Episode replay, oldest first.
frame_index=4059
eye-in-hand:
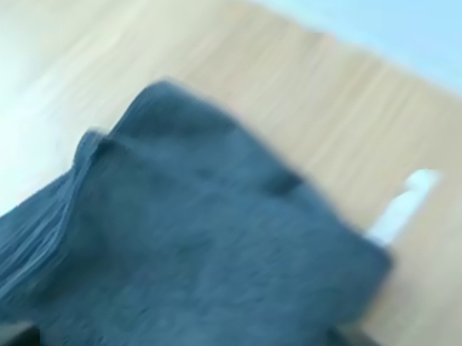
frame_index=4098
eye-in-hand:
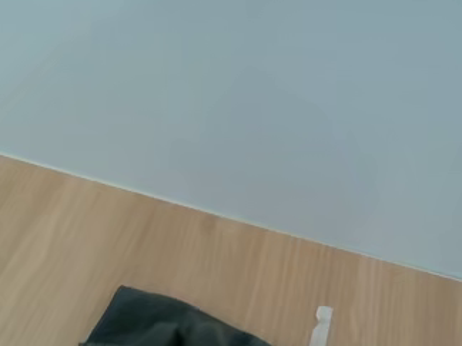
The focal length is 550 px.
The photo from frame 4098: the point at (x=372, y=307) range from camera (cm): 42.5
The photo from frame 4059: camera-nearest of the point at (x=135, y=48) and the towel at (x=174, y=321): towel at (x=174, y=321)
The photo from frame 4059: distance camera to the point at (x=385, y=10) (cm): 31.6
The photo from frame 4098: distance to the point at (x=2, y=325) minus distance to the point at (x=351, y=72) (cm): 7.0
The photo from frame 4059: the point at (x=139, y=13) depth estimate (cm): 39.9
